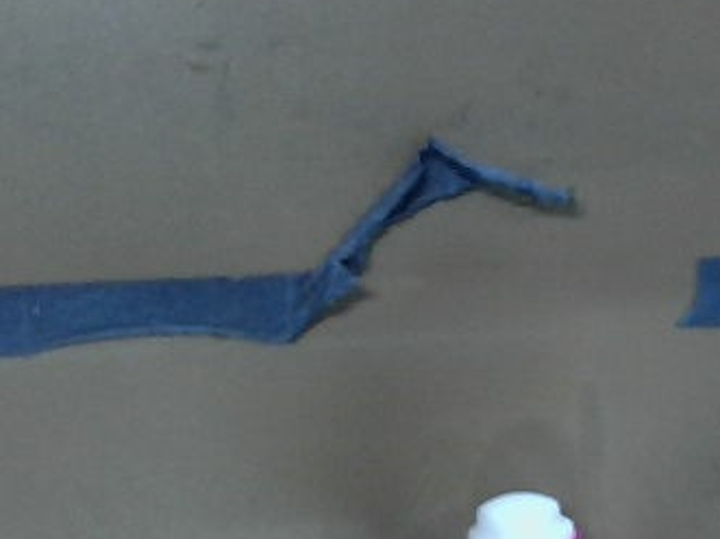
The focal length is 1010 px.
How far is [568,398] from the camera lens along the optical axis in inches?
5.71

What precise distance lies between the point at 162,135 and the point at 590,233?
0.203 ft

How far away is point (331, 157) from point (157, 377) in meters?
0.040

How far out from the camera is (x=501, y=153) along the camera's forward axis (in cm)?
14.2

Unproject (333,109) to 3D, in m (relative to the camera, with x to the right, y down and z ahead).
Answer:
(-0.004, -0.022, 0.142)

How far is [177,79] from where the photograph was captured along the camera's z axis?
0.143 m

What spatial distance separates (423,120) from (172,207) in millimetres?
37

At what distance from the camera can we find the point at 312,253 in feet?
0.473

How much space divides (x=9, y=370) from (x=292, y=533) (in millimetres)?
47

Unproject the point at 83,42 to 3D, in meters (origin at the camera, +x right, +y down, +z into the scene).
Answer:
(-0.038, -0.031, 0.143)

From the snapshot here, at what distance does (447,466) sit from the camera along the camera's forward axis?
5.76 inches

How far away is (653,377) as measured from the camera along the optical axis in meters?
0.144

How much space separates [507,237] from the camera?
0.143m

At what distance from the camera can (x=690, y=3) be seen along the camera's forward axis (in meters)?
0.140

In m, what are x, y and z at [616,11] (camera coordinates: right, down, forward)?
(0.036, -0.036, 0.140)

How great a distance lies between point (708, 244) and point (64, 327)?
93 millimetres

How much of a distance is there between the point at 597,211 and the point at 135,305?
0.067m

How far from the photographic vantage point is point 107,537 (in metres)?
0.149
